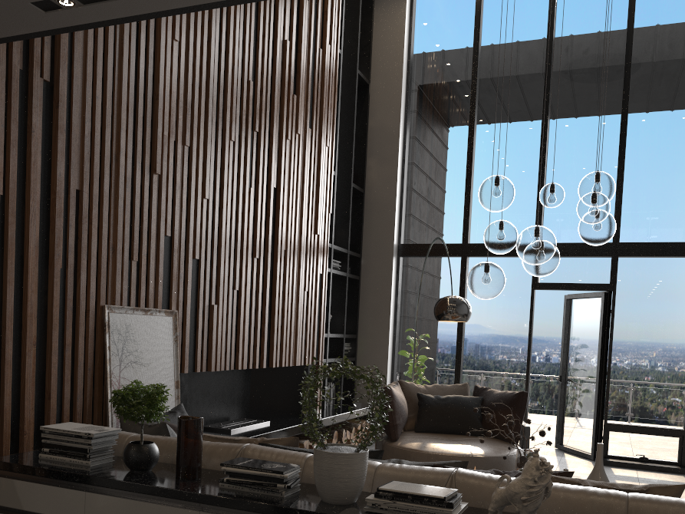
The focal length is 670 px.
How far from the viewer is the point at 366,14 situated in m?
9.04

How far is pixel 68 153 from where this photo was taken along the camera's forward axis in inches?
152

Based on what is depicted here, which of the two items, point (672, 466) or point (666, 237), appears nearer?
point (672, 466)

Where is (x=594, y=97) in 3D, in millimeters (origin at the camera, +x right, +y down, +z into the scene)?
(2904, -1808, 8172)

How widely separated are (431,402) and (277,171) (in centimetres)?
264

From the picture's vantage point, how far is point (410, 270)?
8.73 m

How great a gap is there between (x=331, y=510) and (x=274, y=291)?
3836 mm

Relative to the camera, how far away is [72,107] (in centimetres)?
390

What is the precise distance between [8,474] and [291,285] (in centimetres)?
377

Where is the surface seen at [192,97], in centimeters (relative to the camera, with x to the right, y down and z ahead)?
(-107, -112, 500)

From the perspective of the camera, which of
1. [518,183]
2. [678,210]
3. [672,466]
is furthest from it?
[518,183]

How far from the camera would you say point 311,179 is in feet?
22.6

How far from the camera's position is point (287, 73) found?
20.8 feet

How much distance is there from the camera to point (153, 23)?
4.59 metres

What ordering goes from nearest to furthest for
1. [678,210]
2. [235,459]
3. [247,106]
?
1. [235,459]
2. [247,106]
3. [678,210]

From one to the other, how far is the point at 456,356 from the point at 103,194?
5.29 metres

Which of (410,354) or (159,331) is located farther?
(410,354)

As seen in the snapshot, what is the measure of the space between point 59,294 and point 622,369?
6289mm

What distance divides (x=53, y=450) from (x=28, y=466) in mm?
153

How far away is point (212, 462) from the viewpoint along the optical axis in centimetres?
298

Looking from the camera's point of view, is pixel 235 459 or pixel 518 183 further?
pixel 518 183

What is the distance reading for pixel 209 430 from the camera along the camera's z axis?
5580mm

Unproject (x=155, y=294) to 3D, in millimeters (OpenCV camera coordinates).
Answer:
(-1264, 256, 4531)
